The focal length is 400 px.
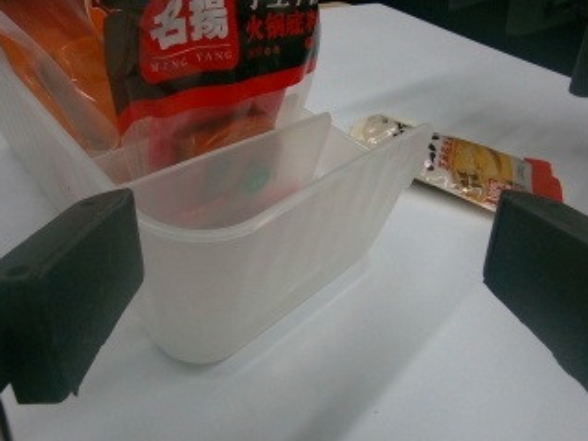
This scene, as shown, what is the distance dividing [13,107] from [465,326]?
0.236 meters

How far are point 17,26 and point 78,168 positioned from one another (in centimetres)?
6.5

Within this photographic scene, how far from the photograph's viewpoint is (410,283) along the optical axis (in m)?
0.222

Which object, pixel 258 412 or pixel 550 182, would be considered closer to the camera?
pixel 258 412

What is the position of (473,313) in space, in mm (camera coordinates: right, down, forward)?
(96, 50, 214)

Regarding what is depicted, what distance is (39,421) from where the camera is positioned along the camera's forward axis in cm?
14.3

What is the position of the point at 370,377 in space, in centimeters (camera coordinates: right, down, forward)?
(3.4, 7.0, 17.7)

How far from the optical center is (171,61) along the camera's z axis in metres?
0.140

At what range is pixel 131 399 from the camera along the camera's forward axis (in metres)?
0.153

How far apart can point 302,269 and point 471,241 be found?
0.489 feet

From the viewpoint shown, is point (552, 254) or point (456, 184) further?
point (456, 184)

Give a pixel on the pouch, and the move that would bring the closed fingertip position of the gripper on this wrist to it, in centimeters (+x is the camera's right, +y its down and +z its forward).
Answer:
(467, 171), offset (12.3, -3.1, 18.4)

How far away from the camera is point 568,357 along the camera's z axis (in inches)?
2.93

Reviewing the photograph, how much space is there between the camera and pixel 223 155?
0.177 metres

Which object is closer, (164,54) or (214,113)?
(164,54)

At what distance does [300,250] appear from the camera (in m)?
0.143

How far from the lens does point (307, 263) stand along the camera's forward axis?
15.9 centimetres

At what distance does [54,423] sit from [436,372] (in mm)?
159
